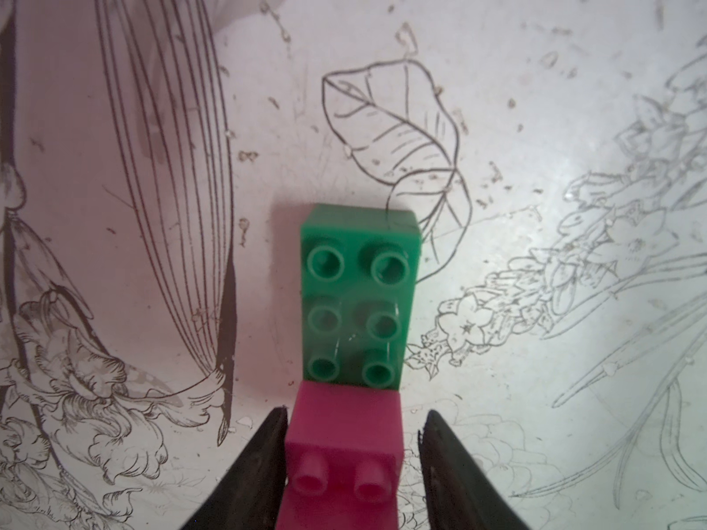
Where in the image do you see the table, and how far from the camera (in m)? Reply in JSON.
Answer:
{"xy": [589, 137], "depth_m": 0.079}

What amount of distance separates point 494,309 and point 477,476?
0.164 feet

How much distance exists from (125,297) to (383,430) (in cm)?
10.6

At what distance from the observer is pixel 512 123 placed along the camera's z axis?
79mm

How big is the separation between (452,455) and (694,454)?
4.96 inches

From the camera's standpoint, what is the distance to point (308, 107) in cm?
8.2

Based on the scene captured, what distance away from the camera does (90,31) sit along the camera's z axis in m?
0.080

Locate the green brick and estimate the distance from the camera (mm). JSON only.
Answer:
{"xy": [359, 294], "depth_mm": 83}

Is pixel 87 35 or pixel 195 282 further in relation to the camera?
pixel 195 282

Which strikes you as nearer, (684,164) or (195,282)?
(684,164)

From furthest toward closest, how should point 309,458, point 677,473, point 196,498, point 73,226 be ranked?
point 196,498
point 677,473
point 73,226
point 309,458

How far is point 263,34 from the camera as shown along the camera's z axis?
0.076 metres

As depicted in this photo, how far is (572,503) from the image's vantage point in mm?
140

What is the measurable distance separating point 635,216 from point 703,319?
4.6 centimetres

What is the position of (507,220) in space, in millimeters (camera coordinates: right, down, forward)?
(47, -13, 90)

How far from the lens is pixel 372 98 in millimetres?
80

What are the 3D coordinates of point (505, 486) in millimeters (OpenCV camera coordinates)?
(71, 97, 139)

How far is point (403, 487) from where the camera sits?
14.7 cm

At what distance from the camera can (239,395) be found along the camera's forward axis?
13.1 centimetres

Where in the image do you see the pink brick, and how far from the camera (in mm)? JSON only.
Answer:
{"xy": [343, 441], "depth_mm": 78}
